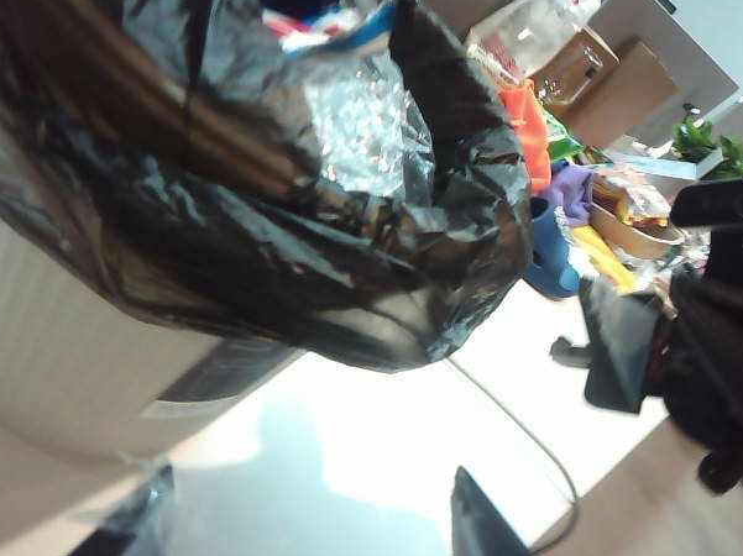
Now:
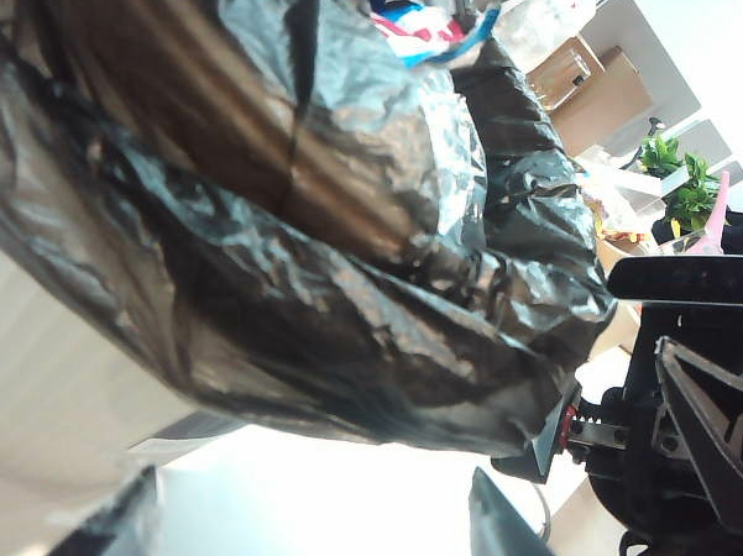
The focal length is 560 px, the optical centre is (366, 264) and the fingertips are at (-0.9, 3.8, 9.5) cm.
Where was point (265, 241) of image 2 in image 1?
[167, 182]
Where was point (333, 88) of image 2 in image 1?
[219, 69]
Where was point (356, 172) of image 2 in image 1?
[241, 130]
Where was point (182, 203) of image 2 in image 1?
[103, 159]
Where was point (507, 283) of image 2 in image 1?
[395, 218]
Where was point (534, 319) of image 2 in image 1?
[416, 243]
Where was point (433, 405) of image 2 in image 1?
[322, 308]
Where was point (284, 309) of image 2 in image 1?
[187, 233]
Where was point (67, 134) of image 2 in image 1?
[23, 119]
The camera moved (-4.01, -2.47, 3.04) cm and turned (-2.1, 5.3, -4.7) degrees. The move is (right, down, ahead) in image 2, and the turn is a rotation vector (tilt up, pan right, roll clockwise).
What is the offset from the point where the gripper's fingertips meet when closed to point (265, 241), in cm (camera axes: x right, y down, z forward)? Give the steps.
Same point in image 1: (167, 182)
Lens distortion: small
Without the rotation = (167, 182) rotated by (2.1, -5.3, 4.7) degrees = (114, 138)
Parallax in x = 114 - 265 = -151 px
Pixels from centre = 114 - 366 = -252 px
Depth = (focal length × move right - pixels from centre × move ahead) / parallax = (560 × (-4.01) - (-252) × 3.04) / (-151) = (-2245.6 - (-766.08)) / (-151) = -1479.52 / (-151) = 9.8 cm
Right of the camera = (x - centre x) × depth / focal length = (265 - 366) × 9.8 / 560 = -1.8 cm
Down from the camera = (y - centre y) × depth / focal length = (241 - 264) × 9.8 / 560 = -0.4 cm
Offset = (right, down, depth) - fingertips = (-1.8, -0.4, 9.8) - (-0.9, 3.8, 9.5) = (-0.9, -4.2, 0.3) cm
If I closed now, would that point be between the fingertips? no
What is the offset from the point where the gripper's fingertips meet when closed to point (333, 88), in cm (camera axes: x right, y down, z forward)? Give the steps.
Same point in image 1: (219, 69)
Lens distortion: small
Without the rotation = (219, 69) rotated by (2.1, -5.3, 4.7) degrees = (178, 26)
Parallax in x = 178 - 333 = -155 px
Pixels from centre = 178 - 366 = -188 px
Depth = (focal length × move right - pixels from centre × move ahead) / parallax = (560 × (-4.01) - (-188) × 3.04) / (-155) = (-2245.6 - (-571.52)) / (-155) = -1674.08 / (-155) = 10.8 cm
Right of the camera = (x - centre x) × depth / focal length = (333 - 366) × 10.8 / 560 = -0.6 cm
Down from the camera = (y - centre y) × depth / focal length = (88 - 264) × 10.8 / 560 = -3.4 cm
Offset = (right, down, depth) - fingertips = (-0.6, -3.4, 10.8) - (-0.9, 3.8, 9.5) = (0.3, -7.2, 1.3) cm
If I closed now, would that point be between the fingertips? no
